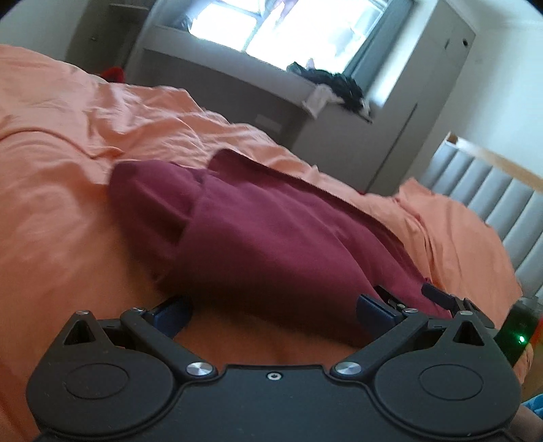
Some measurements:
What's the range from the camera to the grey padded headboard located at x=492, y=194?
0.978 m.
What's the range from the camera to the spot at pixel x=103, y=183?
0.177 m.
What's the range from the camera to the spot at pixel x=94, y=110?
0.400 m.
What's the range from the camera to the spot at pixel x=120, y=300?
0.133 m.
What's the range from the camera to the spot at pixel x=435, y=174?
1.411 m.
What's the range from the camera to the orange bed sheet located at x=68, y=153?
0.178 m.
